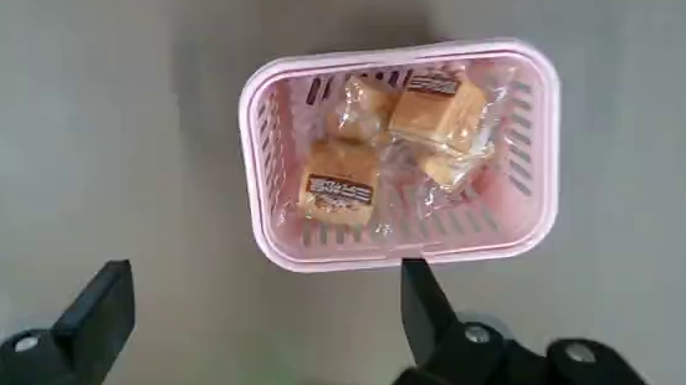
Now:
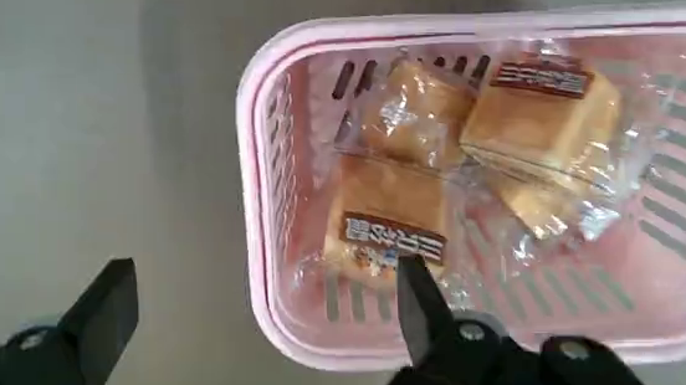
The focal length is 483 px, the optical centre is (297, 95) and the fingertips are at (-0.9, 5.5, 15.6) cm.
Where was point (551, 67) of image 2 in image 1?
[439, 77]
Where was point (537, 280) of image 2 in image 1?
[442, 215]
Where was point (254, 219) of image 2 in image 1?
[252, 182]
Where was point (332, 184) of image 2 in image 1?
[304, 159]
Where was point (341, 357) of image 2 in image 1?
[310, 263]
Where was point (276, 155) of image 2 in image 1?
[266, 141]
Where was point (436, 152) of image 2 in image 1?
[375, 135]
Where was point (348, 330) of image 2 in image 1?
[315, 249]
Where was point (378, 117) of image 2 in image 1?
[334, 115]
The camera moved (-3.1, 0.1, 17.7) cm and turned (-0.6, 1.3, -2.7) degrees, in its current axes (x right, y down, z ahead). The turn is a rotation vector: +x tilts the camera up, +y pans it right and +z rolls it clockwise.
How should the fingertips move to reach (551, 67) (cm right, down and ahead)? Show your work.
In image 1: (439, 77)
Lens distortion: small
Without the rotation = (439, 77) rotated by (0.6, -1.3, 2.7) degrees = (428, 78)
Disparity in x = 428 − 551 = -123 px
Pixels from centre = 428 − 297 = 131 px
Depth = (focal length × move right − pixels from centre × move ahead) / disparity = (483 × (-3.1) − 131 × 17.7) / (-123) = (-1497.3 − 2318.7) / (-123) = -3816 / (-123) = 31.0 cm
Right of the camera = (x − centre x) × depth / focal length = (551 − 297) × 31.0 / 483 = 16.3 cm
Down from the camera = (y − centre y) × depth / focal length = (67 − 95) × 31.0 / 483 = -1.8 cm
From the fingertips = (right, down, depth) − fingertips = (16.3, -1.8, 31.0) − (-0.9, 5.5, 15.6) = (17.2, -7.3, 15.4) cm
Between the fingers? no
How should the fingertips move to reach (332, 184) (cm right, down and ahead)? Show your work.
In image 1: (304, 159)
Lens distortion: small
Without the rotation = (304, 159) rotated by (0.6, -1.3, 2.7) degrees = (290, 154)
Disparity in x = 290 − 332 = -42 px
Pixels from centre = 290 − 297 = -7 px
Depth = (focal length × move right − pixels from centre × move ahead) / disparity = (483 × (-3.1) − (-7) × 17.7) / (-42) = (-1497.3 − (-123.9)) / (-42) = -1373.4 / (-42) = 32.7 cm
Right of the camera = (x − centre x) × depth / focal length = (332 − 297) × 32.7 / 483 = 2.4 cm
Down from the camera = (y − centre y) × depth / focal length = (184 − 95) × 32.7 / 483 = 6.0 cm
From the fingertips = (right, down, depth) − fingertips = (2.4, 6.0, 32.7) − (-0.9, 5.5, 15.6) = (3.3, 0.5, 17.1) cm
Between the fingers? no
